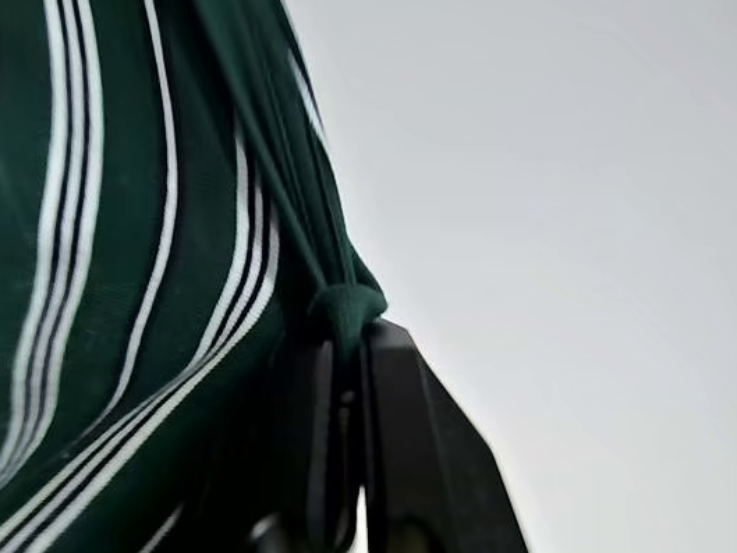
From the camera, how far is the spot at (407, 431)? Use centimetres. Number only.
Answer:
6.1
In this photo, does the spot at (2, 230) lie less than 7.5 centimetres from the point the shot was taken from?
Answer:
no
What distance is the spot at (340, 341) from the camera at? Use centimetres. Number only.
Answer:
7.7
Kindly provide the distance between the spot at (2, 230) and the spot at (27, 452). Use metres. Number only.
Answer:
0.072
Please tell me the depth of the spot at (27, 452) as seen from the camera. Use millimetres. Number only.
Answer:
129
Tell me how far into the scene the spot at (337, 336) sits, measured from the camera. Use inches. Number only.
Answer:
3.1
